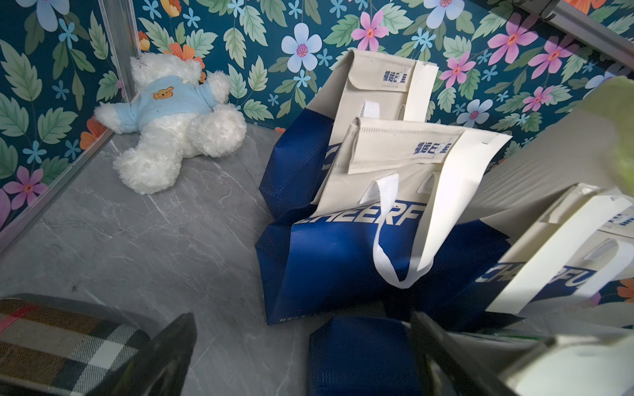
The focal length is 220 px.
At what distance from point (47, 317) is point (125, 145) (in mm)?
290

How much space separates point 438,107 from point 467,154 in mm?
471

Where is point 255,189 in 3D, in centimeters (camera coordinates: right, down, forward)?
(-9.9, -1.9, 43.4)

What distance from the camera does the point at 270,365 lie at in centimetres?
26.5

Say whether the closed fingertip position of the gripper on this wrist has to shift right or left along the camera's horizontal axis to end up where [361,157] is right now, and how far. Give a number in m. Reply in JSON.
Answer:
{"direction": "right", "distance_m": 0.036}

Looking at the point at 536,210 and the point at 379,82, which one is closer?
the point at 536,210

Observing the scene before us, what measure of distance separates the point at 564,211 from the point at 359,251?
17.5cm

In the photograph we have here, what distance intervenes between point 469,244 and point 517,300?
67mm

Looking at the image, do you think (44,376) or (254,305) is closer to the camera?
(44,376)

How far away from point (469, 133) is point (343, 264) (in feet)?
0.560

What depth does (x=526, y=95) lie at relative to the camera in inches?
22.75

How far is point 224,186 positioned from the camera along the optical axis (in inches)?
16.25

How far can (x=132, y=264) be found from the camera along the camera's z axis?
0.945ft

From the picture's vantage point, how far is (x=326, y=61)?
0.512 meters

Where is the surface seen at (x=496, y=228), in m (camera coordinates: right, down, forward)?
(0.200, 0.029, 0.233)

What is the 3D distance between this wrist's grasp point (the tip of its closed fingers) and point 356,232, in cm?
15.9

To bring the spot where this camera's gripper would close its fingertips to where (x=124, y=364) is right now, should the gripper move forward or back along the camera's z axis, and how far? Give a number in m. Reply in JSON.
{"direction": "back", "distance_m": 0.031}

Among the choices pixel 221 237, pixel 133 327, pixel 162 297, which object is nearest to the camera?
pixel 133 327

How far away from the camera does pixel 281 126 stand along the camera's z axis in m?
0.613

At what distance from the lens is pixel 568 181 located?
19.0 centimetres

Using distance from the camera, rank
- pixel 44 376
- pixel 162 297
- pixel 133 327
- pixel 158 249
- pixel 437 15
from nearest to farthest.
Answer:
pixel 44 376
pixel 133 327
pixel 162 297
pixel 158 249
pixel 437 15

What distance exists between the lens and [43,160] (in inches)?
13.82

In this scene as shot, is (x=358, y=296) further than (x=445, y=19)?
No

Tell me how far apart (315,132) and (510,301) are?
27.1 cm

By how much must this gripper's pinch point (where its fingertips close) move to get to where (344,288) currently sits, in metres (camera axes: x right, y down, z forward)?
(0.049, 0.056, 0.188)

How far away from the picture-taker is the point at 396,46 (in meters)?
0.498

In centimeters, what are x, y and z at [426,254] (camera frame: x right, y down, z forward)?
(13.5, 5.8, 24.9)
